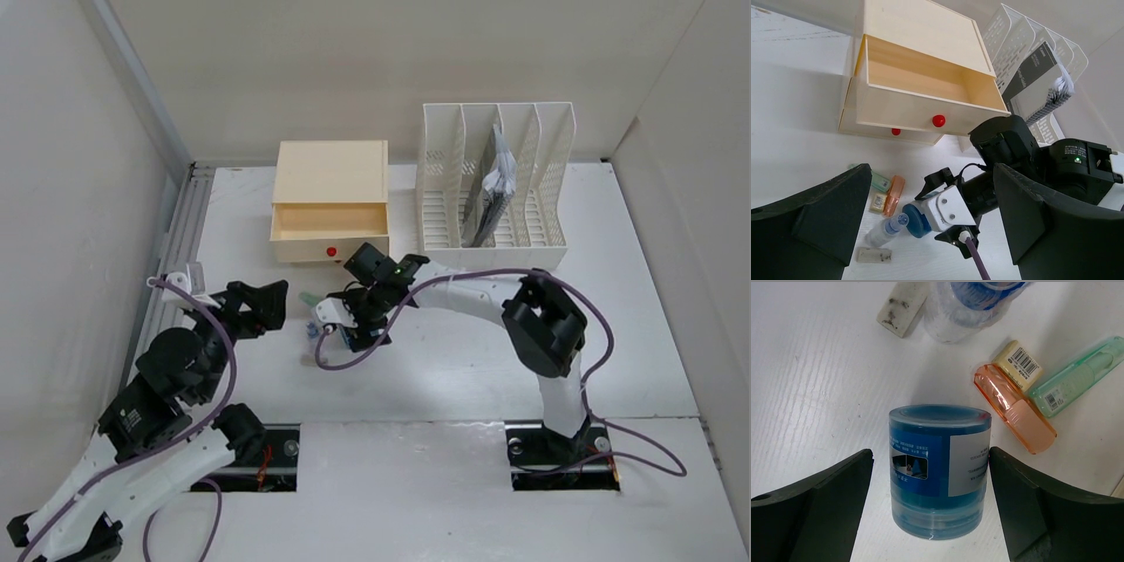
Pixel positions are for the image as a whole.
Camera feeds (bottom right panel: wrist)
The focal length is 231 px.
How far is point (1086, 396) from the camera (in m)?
0.19
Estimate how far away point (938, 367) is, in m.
0.17
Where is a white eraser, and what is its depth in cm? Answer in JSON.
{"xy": [901, 308], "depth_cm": 15.1}
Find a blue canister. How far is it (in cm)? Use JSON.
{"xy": [920, 503], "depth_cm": 12.2}
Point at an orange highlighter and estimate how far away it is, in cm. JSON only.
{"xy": [1015, 407], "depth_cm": 17.3}
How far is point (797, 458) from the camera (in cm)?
17.6
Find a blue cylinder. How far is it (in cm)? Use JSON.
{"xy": [938, 475], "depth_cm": 11.8}
